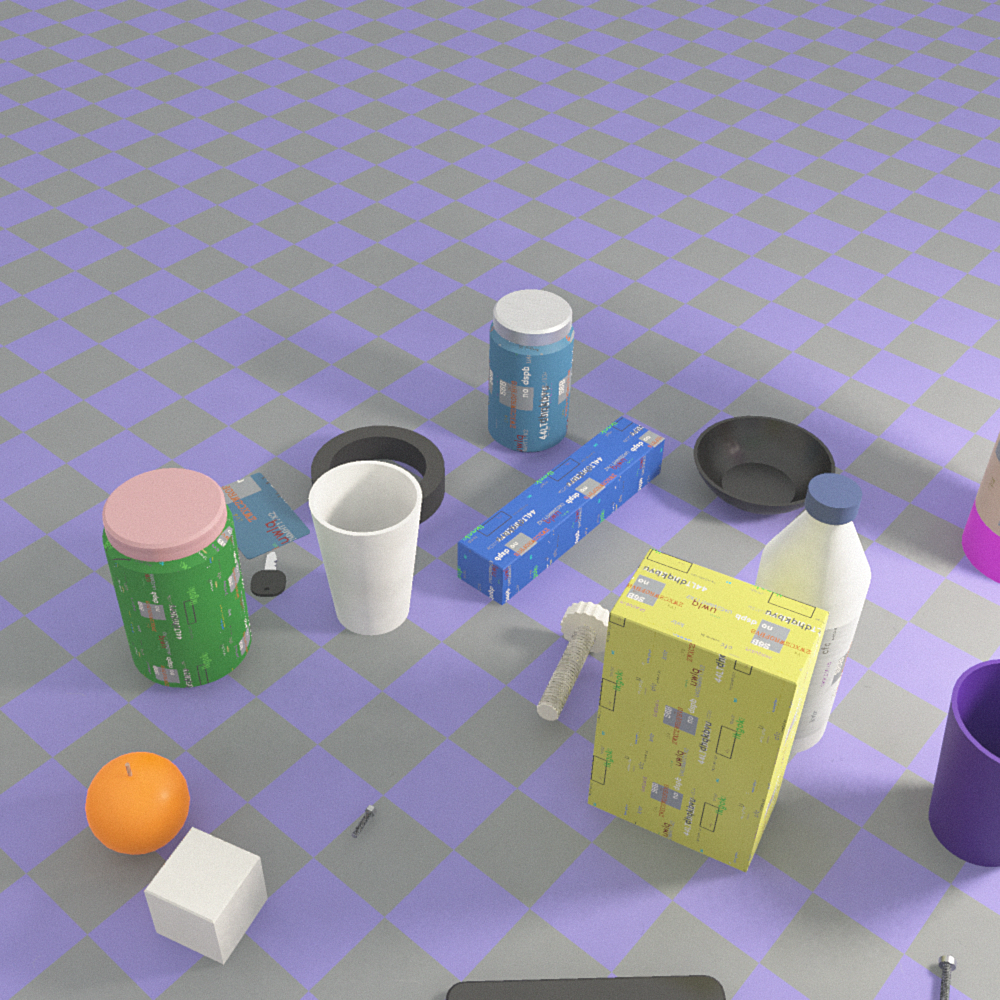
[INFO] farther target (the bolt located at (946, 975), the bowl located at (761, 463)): the bowl
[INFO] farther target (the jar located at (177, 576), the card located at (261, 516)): the card
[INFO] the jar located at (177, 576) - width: 0.079 meters
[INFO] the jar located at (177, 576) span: 0.147 meters
